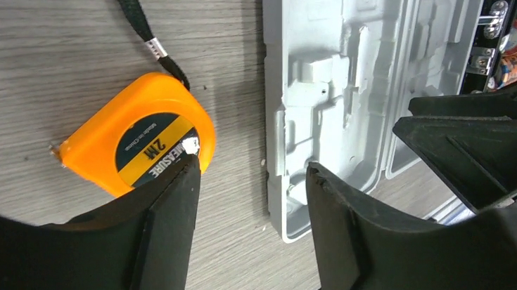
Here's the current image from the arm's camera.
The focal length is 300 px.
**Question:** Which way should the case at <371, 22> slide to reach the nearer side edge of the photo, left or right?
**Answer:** Right

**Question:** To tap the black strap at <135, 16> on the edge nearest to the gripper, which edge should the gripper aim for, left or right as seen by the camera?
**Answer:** Right

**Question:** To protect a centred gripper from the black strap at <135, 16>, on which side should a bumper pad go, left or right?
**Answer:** Left

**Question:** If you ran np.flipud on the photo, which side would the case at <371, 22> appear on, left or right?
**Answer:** Right

